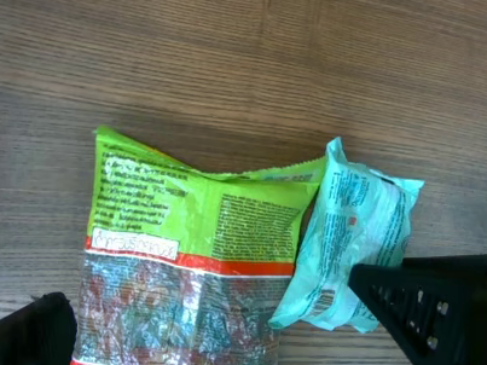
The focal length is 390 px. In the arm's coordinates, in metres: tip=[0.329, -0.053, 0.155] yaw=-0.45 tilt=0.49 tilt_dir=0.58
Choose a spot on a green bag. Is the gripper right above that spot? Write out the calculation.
Green bag: pixel (186, 258)
Spot straight below the gripper: (207, 224)
Gap right in the picture ≈ -0.011 m
Gap up in the picture ≈ -0.020 m
Picture right, in the arm's axes = (cos(yaw), sin(yaw)) = (cos(-0.45), sin(-0.45)) = (0.900, -0.435)
Picture up, in the arm's axes = (-sin(yaw), cos(yaw)) = (0.435, 0.900)
Move = gap right × picture right + gap up × picture up = -0.011 × (0.900, -0.435) + (-0.020) × (0.435, 0.900) = (-0.019, -0.013) m
New position = tip + move = (0.329, -0.053) + (-0.019, -0.013) = (0.310, -0.066) m
Length of the move = √((-0.019)² + (-0.013)²) = 0.023 m
Lined up (within 0.02 m)? 0.023 ≥ 0.02, so no
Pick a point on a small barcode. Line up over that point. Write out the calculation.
Small barcode: pixel (325, 305)
Spot straight below the gripper: (207, 224)
Gap right in the picture ≈ 0.074 m
Gap up in the picture ≈ -0.053 m
Picture right, in the arm's axes = (cos(yaw), sin(yaw)) = (cos(-0.45), sin(-0.45)) = (0.900, -0.435)
Picture up, in the arm's axes = (-sin(yaw), cos(yaw)) = (0.435, 0.900)
Move = gap right × picture right + gap up × picture up = 0.074 × (0.900, -0.435) + (-0.053) × (0.435, 0.900) = (0.044, -0.080) m
New position = tip + move = (0.329, -0.053) + (0.044, -0.080) = (0.373, -0.133) m
Length of the move = √(0.044² + (-0.080)²) = 0.091 m
Lined up before the move (within 0.02 m)? 0.091 ≥ 0.02, so no
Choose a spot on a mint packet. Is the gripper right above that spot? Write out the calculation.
Mint packet: pixel (359, 233)
Spot straight below the gripper: (207, 224)
Gap right in the picture ≈ 0.096 m
Gap up in the picture ≈ -0.009 m
Picture right, in the arm's axes = (cos(yaw), sin(yaw)) = (cos(-0.45), sin(-0.45)) = (0.900, -0.435)
Picture up, in the arm's axes = (-sin(yaw), cos(yaw)) = (0.435, 0.900)
Move = gap right × picture right + gap up × picture up = 0.096 × (0.900, -0.435) + (-0.009) × (0.435, 0.900) = (0.082, -0.050) m
New position = tip + move = (0.329, -0.053) + (0.082, -0.050) = (0.411, -0.103) m
Length of the move = √(0.082² + (-0.050)²) = 0.096 m
Lined up (within 0.02 m)? 0.096 ≥ 0.02, so no
